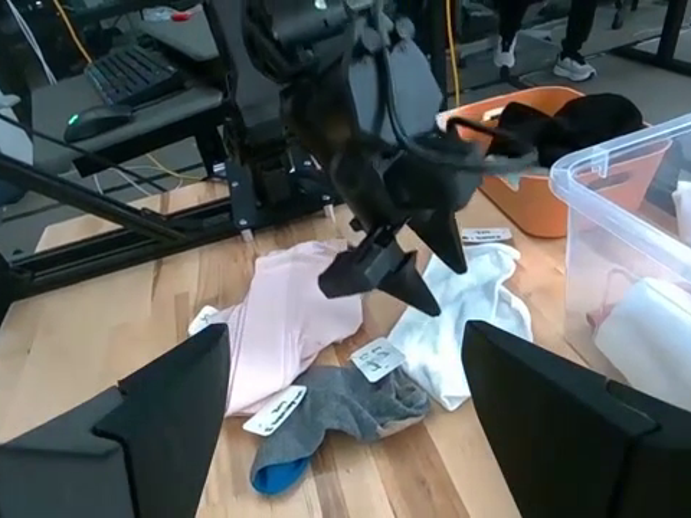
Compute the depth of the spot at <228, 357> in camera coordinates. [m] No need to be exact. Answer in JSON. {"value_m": 0.10}
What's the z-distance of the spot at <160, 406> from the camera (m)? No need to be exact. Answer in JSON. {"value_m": 0.07}
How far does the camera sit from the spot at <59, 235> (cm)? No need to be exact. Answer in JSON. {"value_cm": 64}
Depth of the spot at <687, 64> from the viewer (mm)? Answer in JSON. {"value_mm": 2660}
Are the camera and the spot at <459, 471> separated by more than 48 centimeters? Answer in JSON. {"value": false}
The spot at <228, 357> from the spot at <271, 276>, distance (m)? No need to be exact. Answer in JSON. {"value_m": 0.35}
